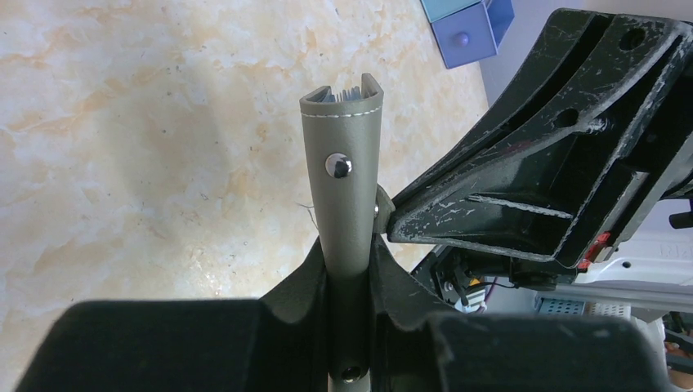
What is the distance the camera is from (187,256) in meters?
0.232

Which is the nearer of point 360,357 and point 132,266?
point 360,357

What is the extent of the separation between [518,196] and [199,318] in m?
0.149

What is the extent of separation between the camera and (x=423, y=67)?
0.492m

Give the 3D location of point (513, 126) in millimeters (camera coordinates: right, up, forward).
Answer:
(68, 29, 148)

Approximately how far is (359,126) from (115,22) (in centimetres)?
21.0

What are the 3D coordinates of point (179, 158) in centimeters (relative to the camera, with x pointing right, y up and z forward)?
(-11.5, 2.5, 23.3)

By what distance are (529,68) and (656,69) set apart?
4.3 centimetres

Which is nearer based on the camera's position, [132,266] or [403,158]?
[132,266]

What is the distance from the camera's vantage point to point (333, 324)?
10.3 cm

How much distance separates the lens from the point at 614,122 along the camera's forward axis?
0.444ft

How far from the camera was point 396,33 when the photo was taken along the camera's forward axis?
44.7cm

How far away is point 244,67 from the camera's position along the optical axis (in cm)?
27.5

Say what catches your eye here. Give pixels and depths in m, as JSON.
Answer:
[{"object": "card holder", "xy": [343, 163], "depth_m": 0.088}]

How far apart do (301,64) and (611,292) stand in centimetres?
70.2

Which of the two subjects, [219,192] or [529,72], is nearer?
[529,72]

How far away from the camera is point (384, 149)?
0.407 metres

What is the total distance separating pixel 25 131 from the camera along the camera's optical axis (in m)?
0.177
